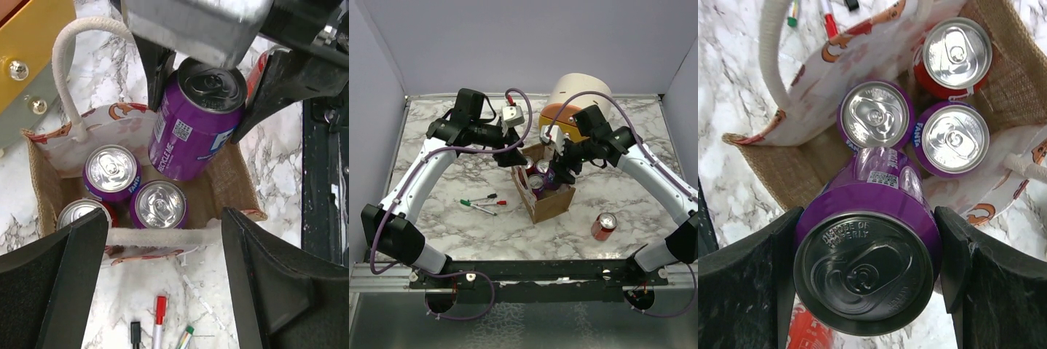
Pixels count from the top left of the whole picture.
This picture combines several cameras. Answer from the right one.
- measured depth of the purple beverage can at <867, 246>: 107 mm
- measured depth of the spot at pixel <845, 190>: 113 mm
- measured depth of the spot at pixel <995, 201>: 218 mm
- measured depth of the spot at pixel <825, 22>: 328 mm
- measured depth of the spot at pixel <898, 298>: 111 mm
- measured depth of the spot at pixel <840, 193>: 113 mm
